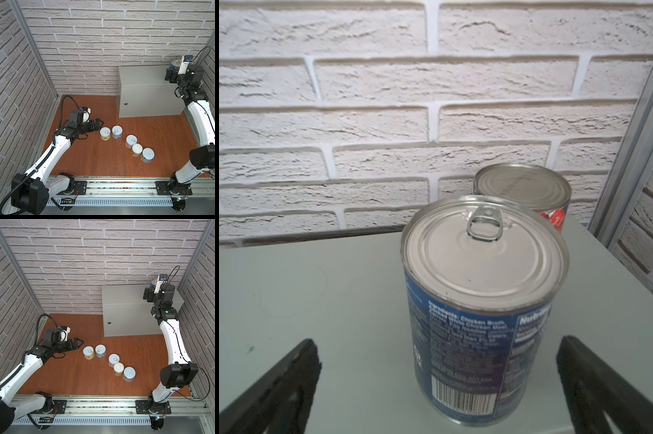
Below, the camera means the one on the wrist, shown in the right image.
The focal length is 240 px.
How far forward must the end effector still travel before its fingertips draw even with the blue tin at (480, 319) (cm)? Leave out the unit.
0.8
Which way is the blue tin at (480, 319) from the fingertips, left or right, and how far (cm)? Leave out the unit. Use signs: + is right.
1.9
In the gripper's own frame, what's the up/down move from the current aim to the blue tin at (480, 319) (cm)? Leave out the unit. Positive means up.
0.6
